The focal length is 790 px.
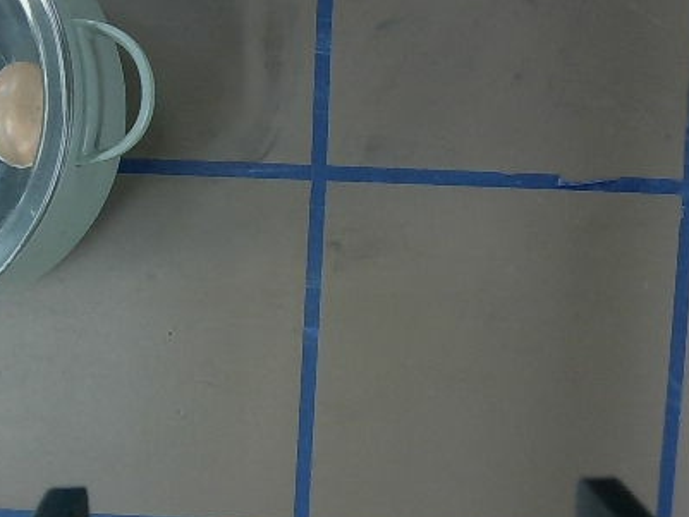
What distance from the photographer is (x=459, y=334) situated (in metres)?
0.53

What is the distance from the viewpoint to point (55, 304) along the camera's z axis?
0.51 metres

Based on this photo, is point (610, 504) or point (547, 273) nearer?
point (610, 504)

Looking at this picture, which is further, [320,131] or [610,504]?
[320,131]

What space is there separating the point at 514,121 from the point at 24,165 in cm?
30.1

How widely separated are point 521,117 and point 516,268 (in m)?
0.10

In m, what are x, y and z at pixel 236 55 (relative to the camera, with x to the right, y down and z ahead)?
(-0.069, -0.129, 0.495)

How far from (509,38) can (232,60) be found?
0.18 meters

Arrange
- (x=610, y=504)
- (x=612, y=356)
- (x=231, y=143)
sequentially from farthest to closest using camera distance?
1. (x=612, y=356)
2. (x=231, y=143)
3. (x=610, y=504)

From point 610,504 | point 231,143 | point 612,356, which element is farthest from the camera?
point 612,356

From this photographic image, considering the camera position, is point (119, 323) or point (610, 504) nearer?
point (610, 504)

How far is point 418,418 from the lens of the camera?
0.53 metres

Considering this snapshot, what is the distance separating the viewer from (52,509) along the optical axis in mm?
133

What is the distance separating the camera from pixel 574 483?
0.55 meters

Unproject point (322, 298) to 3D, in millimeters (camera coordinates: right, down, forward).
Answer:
(-15, 25, 520)

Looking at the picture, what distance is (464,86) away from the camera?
0.51 m

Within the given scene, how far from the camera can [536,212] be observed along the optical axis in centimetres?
52.1

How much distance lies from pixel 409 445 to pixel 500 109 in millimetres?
226

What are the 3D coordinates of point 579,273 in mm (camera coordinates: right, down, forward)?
(151, 9, 529)

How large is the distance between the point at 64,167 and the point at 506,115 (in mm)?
279

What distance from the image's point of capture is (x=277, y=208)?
51.0cm

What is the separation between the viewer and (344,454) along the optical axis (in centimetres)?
53.4

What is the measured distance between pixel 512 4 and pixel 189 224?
249 millimetres
